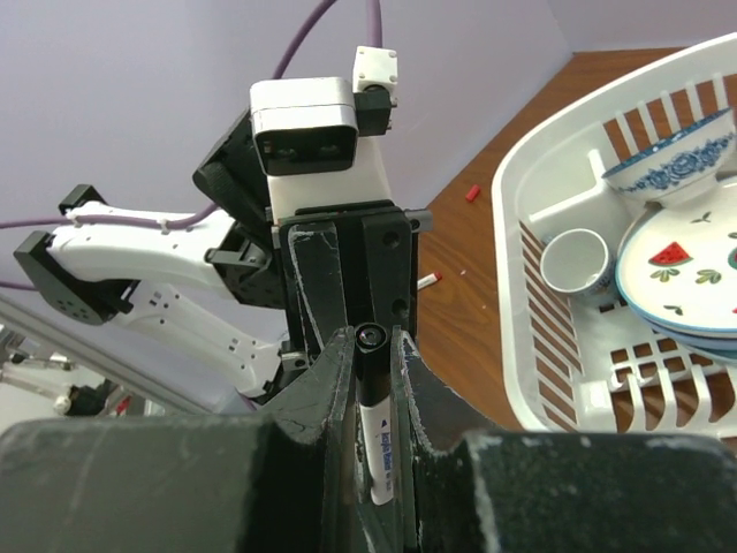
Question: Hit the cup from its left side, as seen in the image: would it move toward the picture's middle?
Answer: no

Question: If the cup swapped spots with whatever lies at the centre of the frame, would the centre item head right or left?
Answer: right

